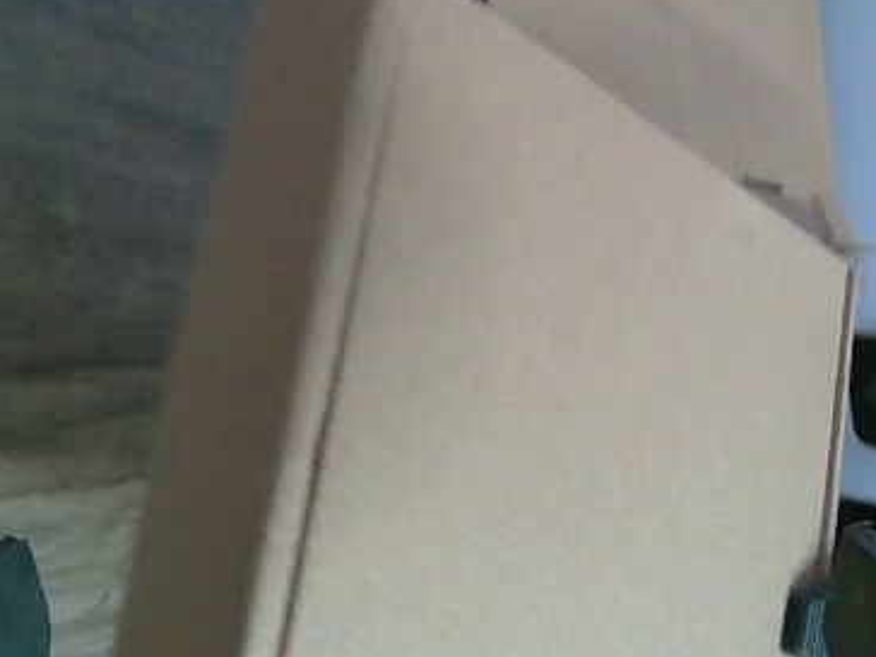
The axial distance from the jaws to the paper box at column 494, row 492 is 5cm.
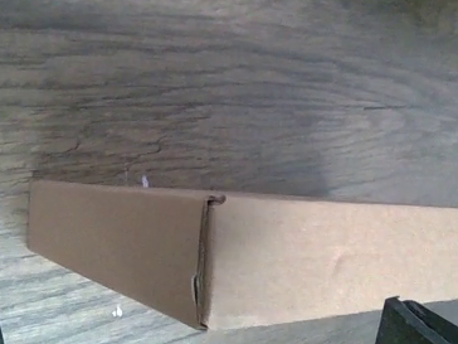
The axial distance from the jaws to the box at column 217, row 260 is 2cm.
